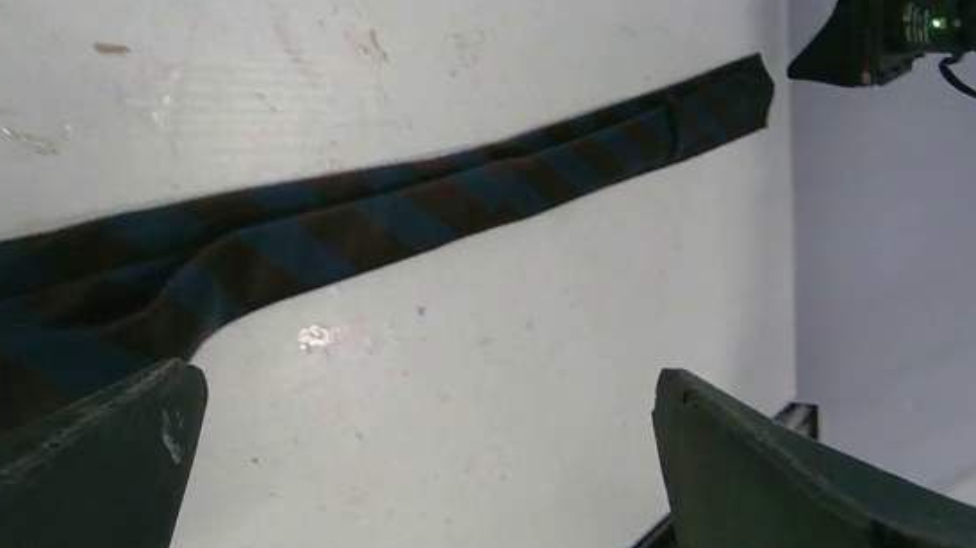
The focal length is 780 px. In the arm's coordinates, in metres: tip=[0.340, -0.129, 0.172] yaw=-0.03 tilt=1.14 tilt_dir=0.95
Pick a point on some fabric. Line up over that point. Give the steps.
Fabric: pixel (47, 311)
Spot straight below the gripper: (68, 334)
Offset right in the image: about -0.003 m
Offset up in the image: about 0.007 m
Image right, in the arm's axes = (cos(yaw), sin(yaw)) = (cos(-0.03), sin(-0.03)) = (1.000, -0.030)
Image up, in the arm's axes = (-sin(yaw), cos(yaw)) = (0.030, 1.000)
Move = offset right * image right + offset up * image up = -0.003 * (1.000, -0.030) + 0.007 * (0.030, 1.000) = (-0.003, 0.007) m
Goal = tip + move = (0.340, -0.129) + (-0.003, 0.007) = (0.337, -0.122) m
Length of the move = sqrt((-0.003)^2 + 0.007^2) = 0.008 m
Lined up already (within 0.02 m)? 0.008 < 0.02, so yes
